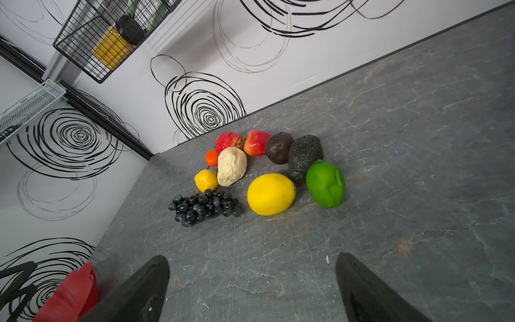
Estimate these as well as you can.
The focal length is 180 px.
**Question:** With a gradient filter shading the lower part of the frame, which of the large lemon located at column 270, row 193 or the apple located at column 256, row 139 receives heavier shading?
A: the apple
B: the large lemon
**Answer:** B: the large lemon

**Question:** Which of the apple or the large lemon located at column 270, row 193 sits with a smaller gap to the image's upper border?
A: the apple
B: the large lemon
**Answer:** A: the apple

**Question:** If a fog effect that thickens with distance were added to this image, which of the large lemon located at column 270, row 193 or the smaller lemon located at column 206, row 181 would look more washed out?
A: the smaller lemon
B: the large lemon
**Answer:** A: the smaller lemon

